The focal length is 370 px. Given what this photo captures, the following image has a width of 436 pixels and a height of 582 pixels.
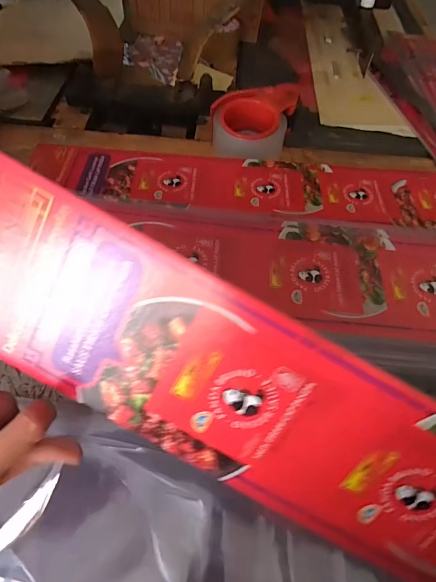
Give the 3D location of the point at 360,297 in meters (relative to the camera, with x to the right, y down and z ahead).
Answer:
(0.121, 0.005, 0.314)

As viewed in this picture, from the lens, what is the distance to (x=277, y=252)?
331mm

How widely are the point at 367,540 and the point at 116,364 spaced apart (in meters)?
0.176

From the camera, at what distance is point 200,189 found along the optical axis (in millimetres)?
417

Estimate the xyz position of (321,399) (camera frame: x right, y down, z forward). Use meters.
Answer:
(0.053, 0.056, 0.190)

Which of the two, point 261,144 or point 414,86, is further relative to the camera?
point 414,86

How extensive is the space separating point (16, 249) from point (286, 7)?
0.935 m

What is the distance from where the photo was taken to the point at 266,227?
34.8cm

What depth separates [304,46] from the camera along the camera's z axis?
28.54 inches

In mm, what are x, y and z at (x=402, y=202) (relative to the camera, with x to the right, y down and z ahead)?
(211, -101, 423)

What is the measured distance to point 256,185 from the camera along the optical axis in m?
0.426

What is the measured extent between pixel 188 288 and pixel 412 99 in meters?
0.667

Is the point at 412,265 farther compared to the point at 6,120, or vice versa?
the point at 6,120

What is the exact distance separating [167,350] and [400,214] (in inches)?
13.22

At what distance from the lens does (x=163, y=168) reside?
43.2 centimetres

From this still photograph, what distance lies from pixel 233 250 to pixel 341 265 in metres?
0.097

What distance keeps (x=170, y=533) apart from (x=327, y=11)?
100.4 cm

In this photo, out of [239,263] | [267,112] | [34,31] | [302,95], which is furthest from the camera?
[34,31]

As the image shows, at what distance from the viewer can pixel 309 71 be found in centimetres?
67.7

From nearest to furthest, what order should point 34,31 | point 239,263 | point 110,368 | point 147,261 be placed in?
point 147,261 → point 110,368 → point 239,263 → point 34,31

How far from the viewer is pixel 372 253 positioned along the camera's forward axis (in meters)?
0.339

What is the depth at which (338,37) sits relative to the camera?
745mm

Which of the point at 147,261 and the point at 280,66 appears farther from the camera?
the point at 280,66
